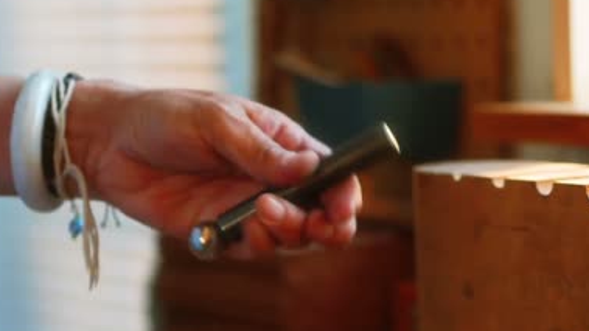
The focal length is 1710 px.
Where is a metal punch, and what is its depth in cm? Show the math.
Position in the image: (300, 193)
Opposite edges: (190, 249), (393, 135)
Span in pixels = √((393 - 190)² + (249 - 135)²) = 233 px
Actual span ≈ 11.3 cm
Distance = focal length × actual span / span in pixels = 1710 × 11.3 / 233 = 82.9 cm
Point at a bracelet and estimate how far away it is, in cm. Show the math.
Position in the image: (52, 159)
Opposite edges: (28, 78), (90, 286)
Span in pixels = √((90 - 28)² + (286 - 78)²) = 217 px
Actual span ≈ 12.1 cm
Distance = focal length × actual span / span in pixels = 1710 × 12.1 / 217 = 95.4 cm
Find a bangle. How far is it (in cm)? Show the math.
Position in the image: (31, 142)
Opposite edges: (31, 209), (34, 73)
Span in pixels = √((34 - 31)² + (209 - 73)²) = 136 px
Actual span ≈ 7.5 cm
Distance = focal length × actual span / span in pixels = 1710 × 7.5 / 136 = 94.3 cm
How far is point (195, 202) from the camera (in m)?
0.941
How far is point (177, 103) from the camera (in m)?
0.904
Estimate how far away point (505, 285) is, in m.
0.859
